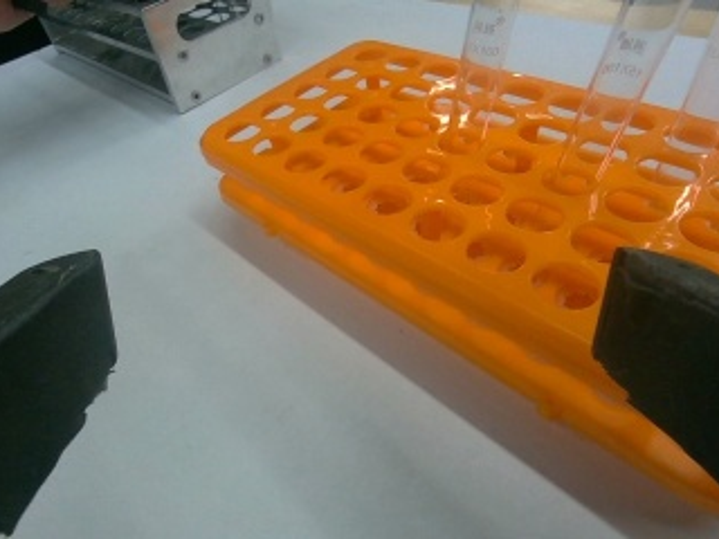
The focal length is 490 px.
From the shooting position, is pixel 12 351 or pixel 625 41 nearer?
pixel 12 351

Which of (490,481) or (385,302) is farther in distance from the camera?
(385,302)

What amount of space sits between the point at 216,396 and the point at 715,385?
0.520 ft

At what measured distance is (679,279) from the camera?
75 mm

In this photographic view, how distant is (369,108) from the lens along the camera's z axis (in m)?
0.229

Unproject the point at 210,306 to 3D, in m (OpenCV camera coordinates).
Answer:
(-0.068, 0.017, 0.217)

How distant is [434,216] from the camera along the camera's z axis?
0.571 feet

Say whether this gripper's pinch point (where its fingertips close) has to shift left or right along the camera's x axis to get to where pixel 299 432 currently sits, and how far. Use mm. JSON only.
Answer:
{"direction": "left", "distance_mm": 21}

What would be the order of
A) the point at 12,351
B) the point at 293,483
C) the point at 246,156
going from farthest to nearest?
1. the point at 246,156
2. the point at 293,483
3. the point at 12,351

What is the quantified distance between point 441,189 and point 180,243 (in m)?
0.142

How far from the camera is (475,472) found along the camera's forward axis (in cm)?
15.8

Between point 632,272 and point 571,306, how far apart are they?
0.208ft

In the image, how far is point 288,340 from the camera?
201mm

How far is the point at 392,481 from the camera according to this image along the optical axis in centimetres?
15.8

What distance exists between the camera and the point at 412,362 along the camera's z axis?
0.189 metres

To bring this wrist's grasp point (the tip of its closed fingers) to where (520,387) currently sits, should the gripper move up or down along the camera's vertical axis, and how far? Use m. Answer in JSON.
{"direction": "down", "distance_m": 0.031}

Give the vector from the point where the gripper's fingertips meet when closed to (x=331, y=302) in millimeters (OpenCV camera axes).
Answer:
(-12, 8, 100)

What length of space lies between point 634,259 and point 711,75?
0.386 feet

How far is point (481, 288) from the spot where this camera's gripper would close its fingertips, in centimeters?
5.1

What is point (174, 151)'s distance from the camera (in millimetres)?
314

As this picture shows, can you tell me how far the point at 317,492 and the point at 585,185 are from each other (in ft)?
0.455

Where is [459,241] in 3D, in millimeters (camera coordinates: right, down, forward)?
(32, -9, 161)

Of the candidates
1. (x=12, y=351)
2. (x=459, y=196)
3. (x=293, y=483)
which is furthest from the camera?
(x=459, y=196)

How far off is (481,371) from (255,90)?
27.8cm

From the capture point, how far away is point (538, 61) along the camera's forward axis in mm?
344

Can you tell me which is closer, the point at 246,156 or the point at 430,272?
the point at 430,272

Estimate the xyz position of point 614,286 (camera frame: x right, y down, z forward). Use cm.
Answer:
(4.2, 0.3, 8.4)
